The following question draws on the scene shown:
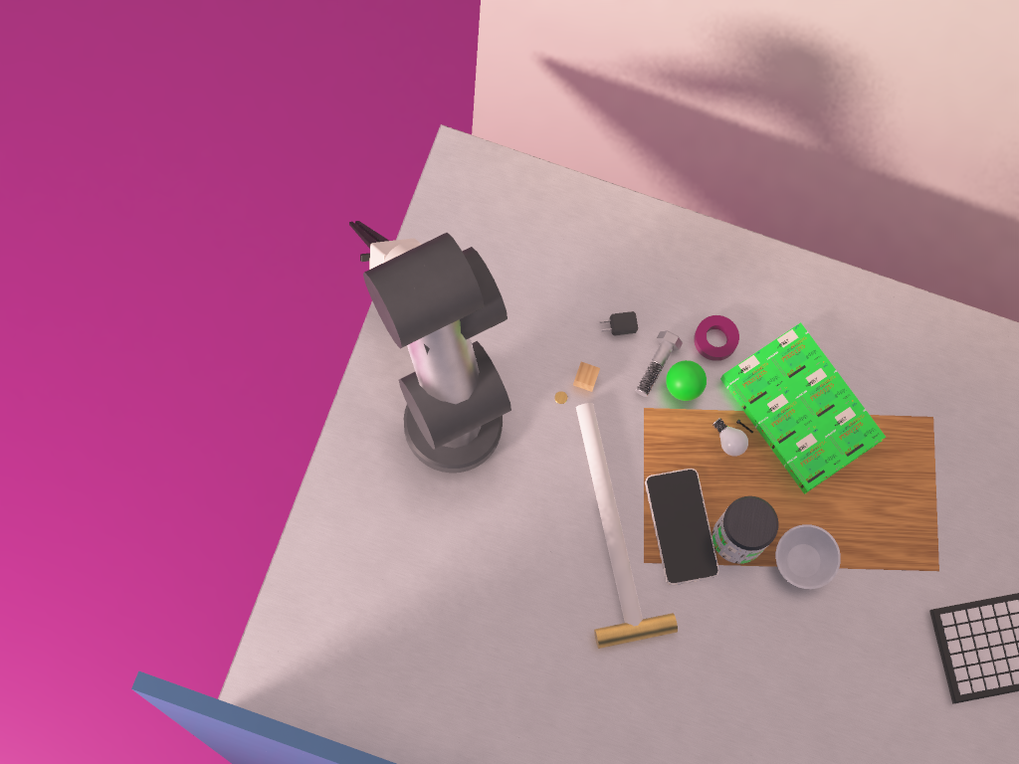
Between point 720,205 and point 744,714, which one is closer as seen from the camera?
point 744,714

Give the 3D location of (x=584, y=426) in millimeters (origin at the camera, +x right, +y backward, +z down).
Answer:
(104, -2695, 61)

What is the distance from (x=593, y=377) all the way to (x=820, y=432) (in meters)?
0.325

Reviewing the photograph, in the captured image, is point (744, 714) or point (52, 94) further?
point (52, 94)

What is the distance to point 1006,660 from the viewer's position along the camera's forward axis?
2.645 m

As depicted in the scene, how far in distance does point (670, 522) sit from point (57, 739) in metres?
1.188

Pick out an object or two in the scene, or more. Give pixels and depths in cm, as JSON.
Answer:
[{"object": "phone", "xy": [682, 526], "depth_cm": 267.8}, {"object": "book", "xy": [802, 408], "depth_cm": 271.3}]

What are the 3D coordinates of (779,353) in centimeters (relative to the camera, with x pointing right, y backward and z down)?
(38.0, -273.3, -4.0)

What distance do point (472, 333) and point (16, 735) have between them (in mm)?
1288

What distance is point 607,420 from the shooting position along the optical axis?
2723 mm

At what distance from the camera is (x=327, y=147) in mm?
3523

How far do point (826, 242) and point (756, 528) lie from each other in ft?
2.807

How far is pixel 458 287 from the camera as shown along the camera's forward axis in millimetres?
2333

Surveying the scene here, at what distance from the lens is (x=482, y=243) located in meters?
2.782

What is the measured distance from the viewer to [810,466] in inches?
105.99

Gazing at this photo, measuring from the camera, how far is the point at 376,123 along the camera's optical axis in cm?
353.9

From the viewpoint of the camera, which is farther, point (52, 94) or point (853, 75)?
point (52, 94)

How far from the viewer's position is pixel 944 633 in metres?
2.650
